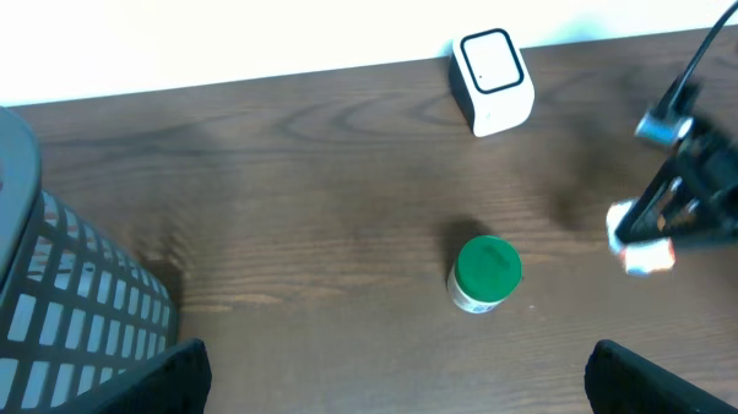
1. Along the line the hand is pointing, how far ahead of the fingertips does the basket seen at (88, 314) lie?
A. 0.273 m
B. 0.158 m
B. 0.158 m
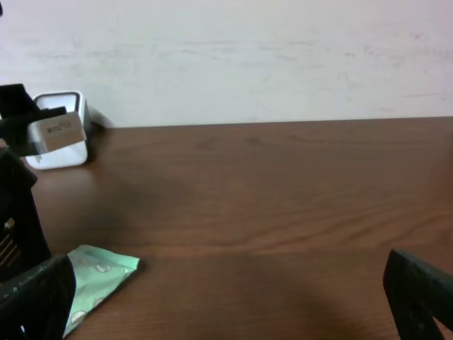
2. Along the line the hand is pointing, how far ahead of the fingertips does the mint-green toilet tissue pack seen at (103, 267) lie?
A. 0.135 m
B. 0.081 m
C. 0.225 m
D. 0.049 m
A. 0.135 m
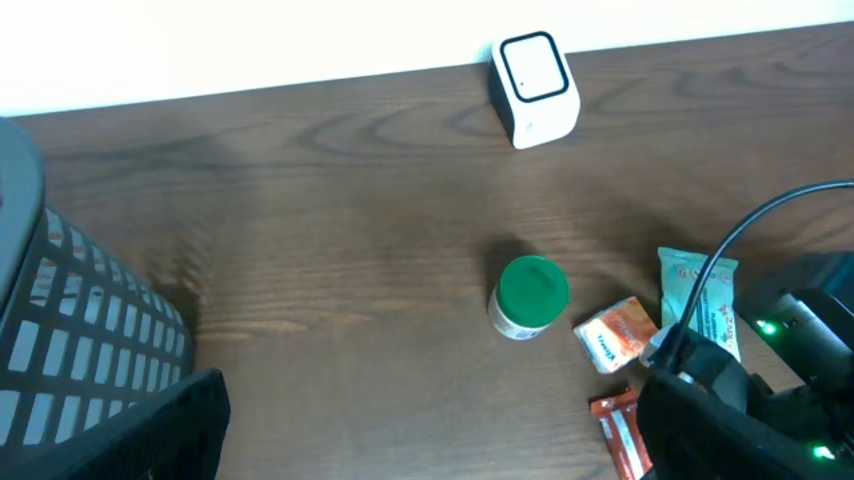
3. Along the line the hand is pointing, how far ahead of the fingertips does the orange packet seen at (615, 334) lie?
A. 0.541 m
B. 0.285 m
B. 0.285 m
